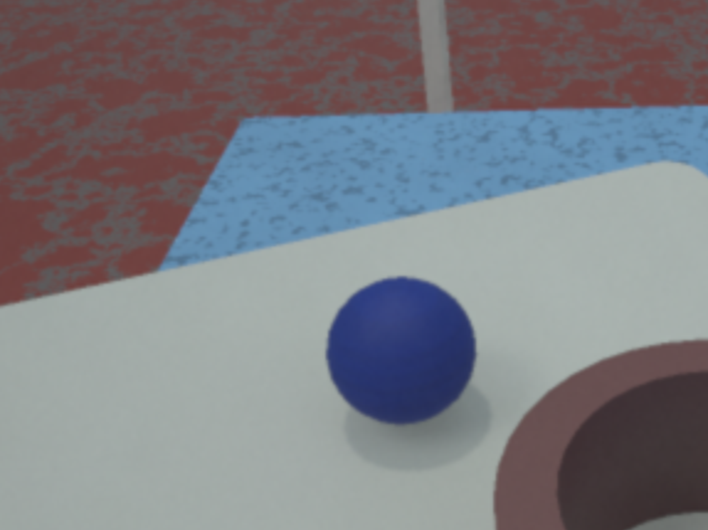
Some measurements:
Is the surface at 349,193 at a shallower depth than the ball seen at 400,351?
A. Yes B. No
B. No
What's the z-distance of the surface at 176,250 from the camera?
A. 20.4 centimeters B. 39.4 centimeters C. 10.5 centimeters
B. 39.4 centimeters
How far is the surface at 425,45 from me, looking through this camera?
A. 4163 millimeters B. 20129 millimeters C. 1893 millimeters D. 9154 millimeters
C. 1893 millimeters
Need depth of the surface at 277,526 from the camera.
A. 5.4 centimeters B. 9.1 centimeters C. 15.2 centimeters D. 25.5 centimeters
D. 25.5 centimeters
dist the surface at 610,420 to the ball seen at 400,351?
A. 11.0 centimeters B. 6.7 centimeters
B. 6.7 centimeters
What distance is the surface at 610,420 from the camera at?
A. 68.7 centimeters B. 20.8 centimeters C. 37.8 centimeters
B. 20.8 centimeters
